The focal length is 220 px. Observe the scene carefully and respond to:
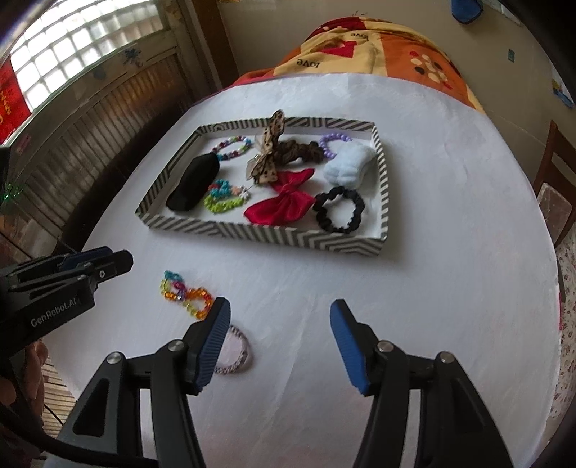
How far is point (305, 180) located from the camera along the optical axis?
0.263m

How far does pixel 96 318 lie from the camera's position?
237 millimetres

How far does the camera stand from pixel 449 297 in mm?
178

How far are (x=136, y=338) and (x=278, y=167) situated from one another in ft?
0.992

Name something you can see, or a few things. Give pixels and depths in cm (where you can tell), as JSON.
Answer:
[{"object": "pale pink bracelet", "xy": [234, 351]}, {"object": "white tablecloth", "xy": [432, 288], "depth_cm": 18.8}, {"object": "striped tray", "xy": [266, 236], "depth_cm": 23.2}, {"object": "multicoloured bead bracelet", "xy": [183, 293]}]

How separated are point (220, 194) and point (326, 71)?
371 mm

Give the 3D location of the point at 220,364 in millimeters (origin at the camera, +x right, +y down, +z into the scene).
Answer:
(-57, 116, 189)

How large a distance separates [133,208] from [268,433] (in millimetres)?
398

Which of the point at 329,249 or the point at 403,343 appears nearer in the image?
the point at 403,343

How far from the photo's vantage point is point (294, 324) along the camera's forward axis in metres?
0.199

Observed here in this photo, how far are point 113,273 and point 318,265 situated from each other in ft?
0.626

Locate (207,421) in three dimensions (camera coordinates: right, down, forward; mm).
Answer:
(-70, 174, 159)

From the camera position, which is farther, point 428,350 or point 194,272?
point 194,272

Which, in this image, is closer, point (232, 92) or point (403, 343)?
point (403, 343)

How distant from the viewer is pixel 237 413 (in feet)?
0.530

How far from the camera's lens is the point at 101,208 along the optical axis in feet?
1.410

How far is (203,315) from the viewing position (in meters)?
0.218

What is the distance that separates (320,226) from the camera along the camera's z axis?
239 millimetres
